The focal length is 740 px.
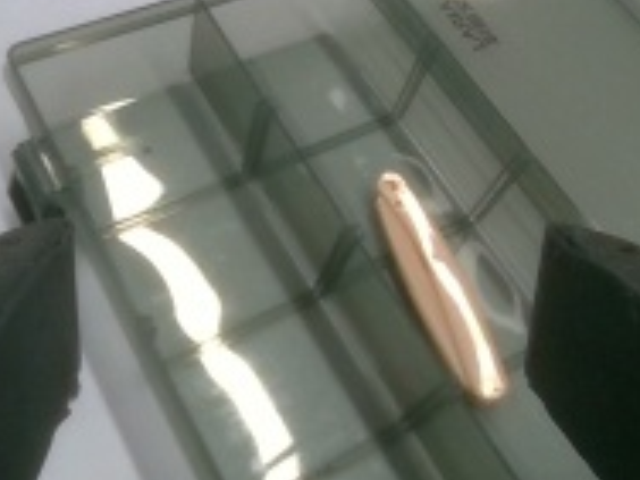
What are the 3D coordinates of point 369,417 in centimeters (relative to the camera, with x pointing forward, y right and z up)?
(22.3, 1.4, -5.2)

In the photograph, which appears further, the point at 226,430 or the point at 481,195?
the point at 481,195

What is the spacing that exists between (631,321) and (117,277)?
6.45 inches

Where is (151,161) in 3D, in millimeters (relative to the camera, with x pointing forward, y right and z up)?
(247, -58, 27)

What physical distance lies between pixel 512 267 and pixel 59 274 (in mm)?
196

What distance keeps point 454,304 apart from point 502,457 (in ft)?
0.197

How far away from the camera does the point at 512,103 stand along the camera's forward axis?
28.5 cm

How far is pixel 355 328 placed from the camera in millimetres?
231

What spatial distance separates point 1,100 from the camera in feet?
0.815

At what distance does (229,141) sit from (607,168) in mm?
138

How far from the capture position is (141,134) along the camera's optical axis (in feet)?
0.825

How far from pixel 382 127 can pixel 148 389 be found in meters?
0.127

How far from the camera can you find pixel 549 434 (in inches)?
9.17

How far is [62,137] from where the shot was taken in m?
0.244

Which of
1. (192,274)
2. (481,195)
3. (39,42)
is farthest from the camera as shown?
(481,195)

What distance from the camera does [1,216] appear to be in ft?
0.749

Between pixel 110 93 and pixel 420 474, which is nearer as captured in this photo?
pixel 420 474

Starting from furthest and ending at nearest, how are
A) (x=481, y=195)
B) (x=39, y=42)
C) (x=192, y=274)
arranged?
(x=481, y=195)
(x=192, y=274)
(x=39, y=42)

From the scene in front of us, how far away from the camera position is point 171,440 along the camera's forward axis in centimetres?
20.9

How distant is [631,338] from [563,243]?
0.016 meters

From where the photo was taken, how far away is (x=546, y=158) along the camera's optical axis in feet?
0.911

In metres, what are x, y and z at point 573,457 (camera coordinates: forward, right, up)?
(0.231, 0.074, -0.064)

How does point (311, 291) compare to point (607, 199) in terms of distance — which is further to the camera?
point (607, 199)
